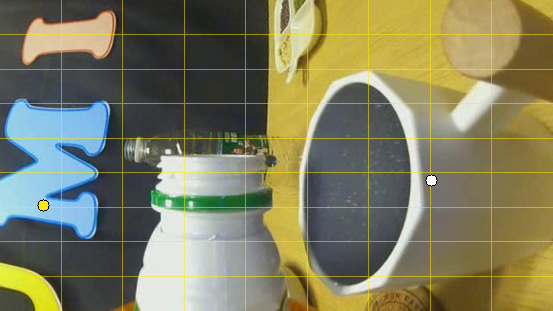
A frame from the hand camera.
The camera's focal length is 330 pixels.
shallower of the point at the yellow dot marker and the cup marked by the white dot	cup marked by the white dot
